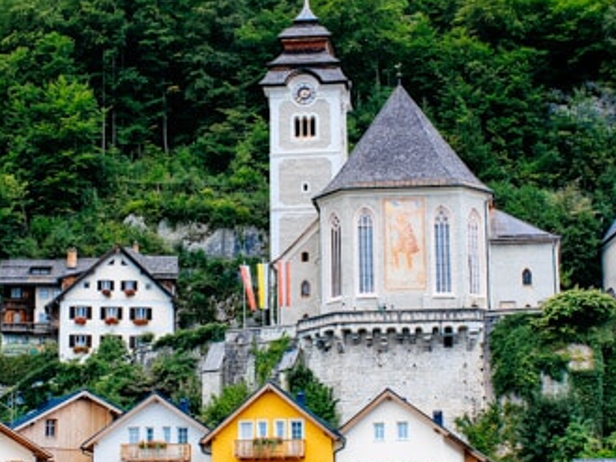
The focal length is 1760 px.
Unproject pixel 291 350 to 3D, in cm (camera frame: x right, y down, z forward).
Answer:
(-72, 511, 7504)

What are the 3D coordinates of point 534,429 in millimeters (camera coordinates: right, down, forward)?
(8961, 7867, 70223)

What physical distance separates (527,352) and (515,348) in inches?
18.9

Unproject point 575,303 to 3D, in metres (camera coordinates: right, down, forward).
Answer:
(10.73, 2.94, 71.41)

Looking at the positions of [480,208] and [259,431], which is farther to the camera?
[480,208]

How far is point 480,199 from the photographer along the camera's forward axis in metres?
75.8

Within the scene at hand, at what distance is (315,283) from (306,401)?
8.70 meters

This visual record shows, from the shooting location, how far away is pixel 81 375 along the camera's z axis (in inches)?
3118

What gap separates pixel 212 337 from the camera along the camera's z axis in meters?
78.0

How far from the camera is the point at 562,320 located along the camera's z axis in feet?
234

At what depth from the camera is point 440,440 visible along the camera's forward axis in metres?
63.7

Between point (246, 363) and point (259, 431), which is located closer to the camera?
point (259, 431)

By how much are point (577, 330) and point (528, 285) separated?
21.1 feet

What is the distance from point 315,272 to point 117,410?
44.8 feet

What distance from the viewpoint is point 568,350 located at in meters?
71.3

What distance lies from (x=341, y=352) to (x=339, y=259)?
4444 millimetres

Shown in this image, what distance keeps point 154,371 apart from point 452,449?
1915cm

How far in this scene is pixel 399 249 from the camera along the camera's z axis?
7399cm

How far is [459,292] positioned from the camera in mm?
73403

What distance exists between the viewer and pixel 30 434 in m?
69.3
